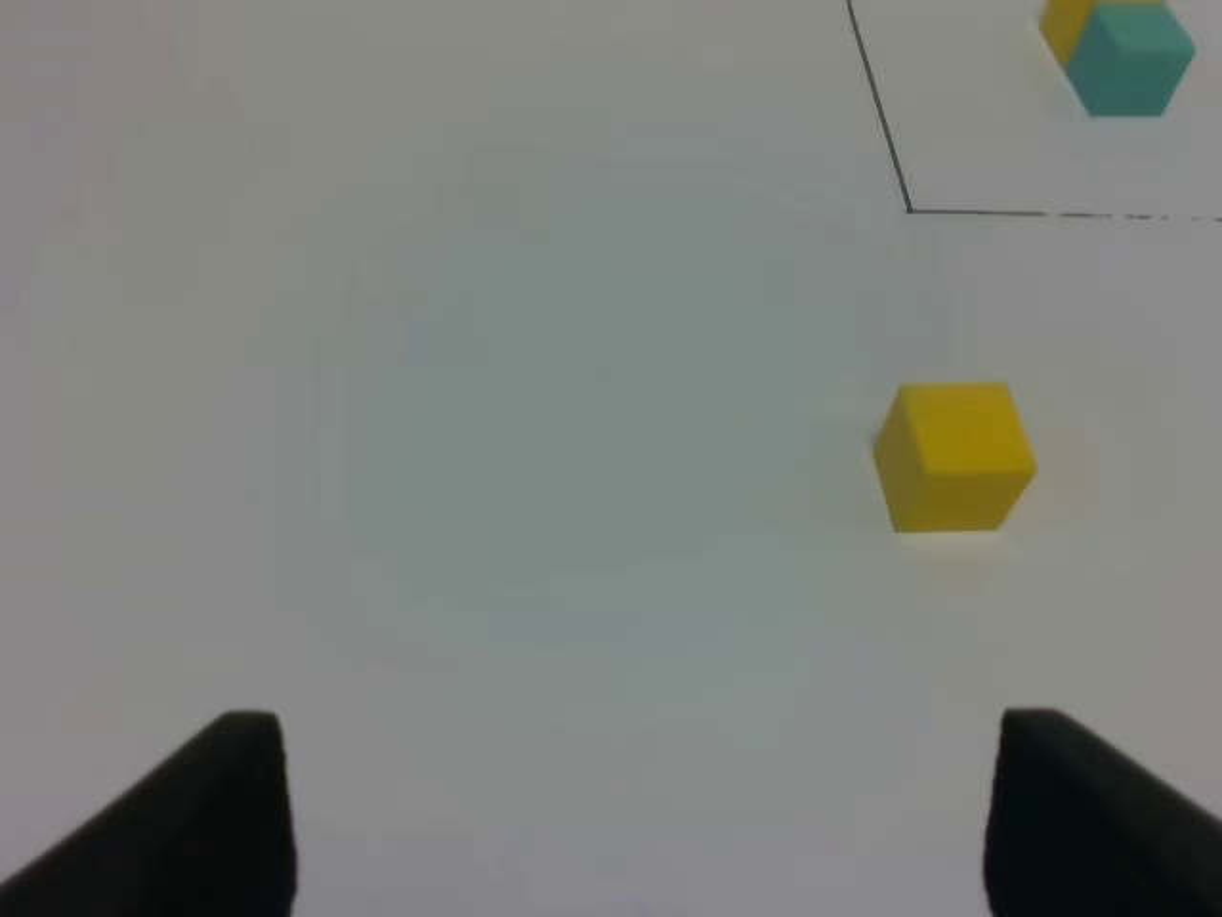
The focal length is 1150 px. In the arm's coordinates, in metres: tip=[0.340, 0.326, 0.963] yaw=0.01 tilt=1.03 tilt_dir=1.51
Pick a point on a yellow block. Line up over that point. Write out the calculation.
Yellow block: pixel (953, 455)
Spot straight below the gripper: below the image
Gap right in the image: about 0.119 m
Gap up in the image: about 0.161 m
Image right, in the arm's axes = (cos(yaw), sin(yaw)) = (cos(0.01), sin(0.01)) = (1.000, 0.010)
Image up, in the arm's axes = (-sin(yaw), cos(yaw)) = (-0.010, 1.000)
Move = gap right * image right + gap up * image up = 0.119 * (1.000, 0.010) + 0.161 * (-0.010, 1.000) = (0.117, 0.162) m
New position = tip + move = (0.340, 0.326) + (0.117, 0.162) = (0.457, 0.488) m
Distance to move = sqrt(0.117^2 + 0.162^2) = 0.200 m
Lined up before moving (within 0.02 m)? 0.200 >= 0.02, so no
